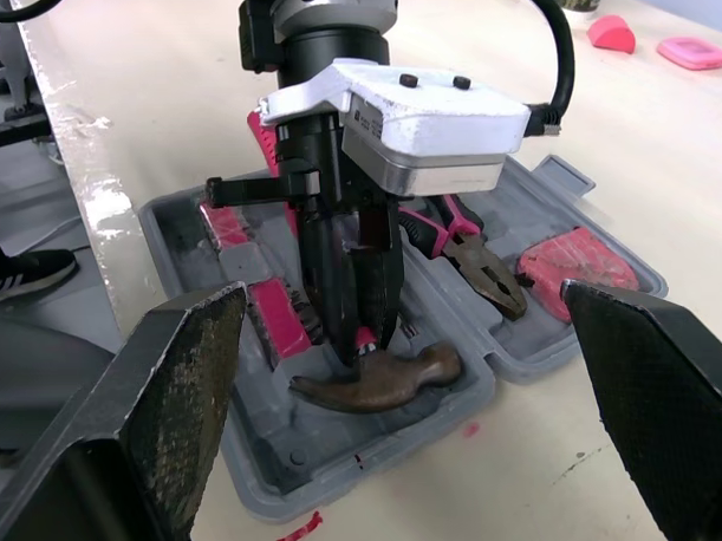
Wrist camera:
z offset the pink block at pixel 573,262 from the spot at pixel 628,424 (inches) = 7
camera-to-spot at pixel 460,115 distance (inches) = 5
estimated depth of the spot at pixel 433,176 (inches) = 5
